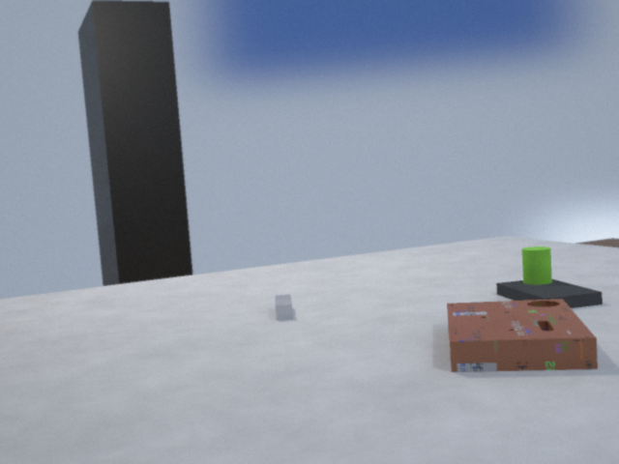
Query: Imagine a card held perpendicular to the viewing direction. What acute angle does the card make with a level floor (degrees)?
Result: About 85 deg.
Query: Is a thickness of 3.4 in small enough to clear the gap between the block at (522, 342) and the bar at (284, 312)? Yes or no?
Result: Yes.
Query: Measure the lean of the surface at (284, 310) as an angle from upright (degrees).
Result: About 1 deg.
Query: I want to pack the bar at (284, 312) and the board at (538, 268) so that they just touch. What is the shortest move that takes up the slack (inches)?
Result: About 9.7 in.
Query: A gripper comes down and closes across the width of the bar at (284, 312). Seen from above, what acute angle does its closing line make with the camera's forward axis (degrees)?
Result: About 87 deg.
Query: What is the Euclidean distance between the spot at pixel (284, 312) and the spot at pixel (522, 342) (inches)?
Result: About 12.5 in.
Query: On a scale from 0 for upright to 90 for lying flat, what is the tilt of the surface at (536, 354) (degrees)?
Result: About 0 deg.
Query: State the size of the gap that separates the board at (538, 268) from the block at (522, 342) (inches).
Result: About 2.3 in.
